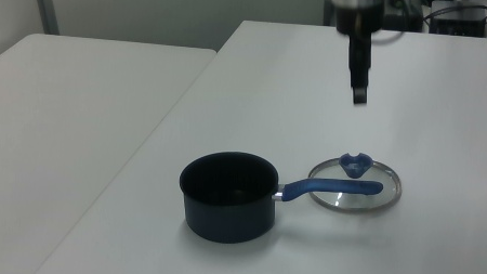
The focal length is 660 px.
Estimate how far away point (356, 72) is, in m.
1.03
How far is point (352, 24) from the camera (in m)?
1.02
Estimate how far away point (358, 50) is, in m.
1.03
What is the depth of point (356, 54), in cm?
101.9
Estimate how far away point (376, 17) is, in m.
1.01
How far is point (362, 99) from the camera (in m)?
1.08
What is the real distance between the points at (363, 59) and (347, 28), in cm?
5.5
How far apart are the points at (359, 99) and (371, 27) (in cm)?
11.7
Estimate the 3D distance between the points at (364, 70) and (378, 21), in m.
0.08
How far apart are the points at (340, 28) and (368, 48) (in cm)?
5.8
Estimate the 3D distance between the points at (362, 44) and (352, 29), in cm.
3.0
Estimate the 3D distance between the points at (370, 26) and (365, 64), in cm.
5.8
